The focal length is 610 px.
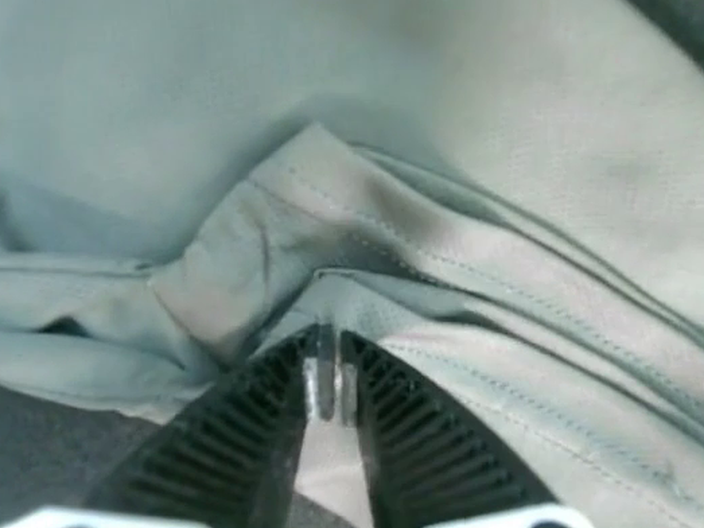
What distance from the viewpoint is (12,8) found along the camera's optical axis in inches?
4.92

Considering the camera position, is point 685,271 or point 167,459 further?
point 685,271

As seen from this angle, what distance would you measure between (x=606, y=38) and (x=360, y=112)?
5.1 cm

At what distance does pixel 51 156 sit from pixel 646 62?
5.08 inches

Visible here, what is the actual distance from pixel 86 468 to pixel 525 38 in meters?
0.159

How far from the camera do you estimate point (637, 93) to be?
12.2cm

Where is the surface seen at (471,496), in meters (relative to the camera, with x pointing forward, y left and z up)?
(0.087, -0.017, -0.033)

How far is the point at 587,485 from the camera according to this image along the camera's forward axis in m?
0.149

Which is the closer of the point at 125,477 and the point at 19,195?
the point at 125,477

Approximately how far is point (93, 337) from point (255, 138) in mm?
65

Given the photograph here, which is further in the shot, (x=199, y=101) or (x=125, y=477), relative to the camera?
(x=199, y=101)

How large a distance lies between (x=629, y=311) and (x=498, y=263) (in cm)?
3.2

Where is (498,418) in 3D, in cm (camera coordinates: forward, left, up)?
(14.7, -3.6, -3.8)

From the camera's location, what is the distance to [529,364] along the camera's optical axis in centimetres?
14.3

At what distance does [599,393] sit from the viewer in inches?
5.63

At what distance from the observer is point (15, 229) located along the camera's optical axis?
0.147 meters

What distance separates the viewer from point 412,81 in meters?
0.126

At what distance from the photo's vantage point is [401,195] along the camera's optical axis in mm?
132

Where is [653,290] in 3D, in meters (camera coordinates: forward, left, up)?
(0.137, -0.069, -0.006)

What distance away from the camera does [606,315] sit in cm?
13.9

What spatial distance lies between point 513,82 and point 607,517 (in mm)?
109
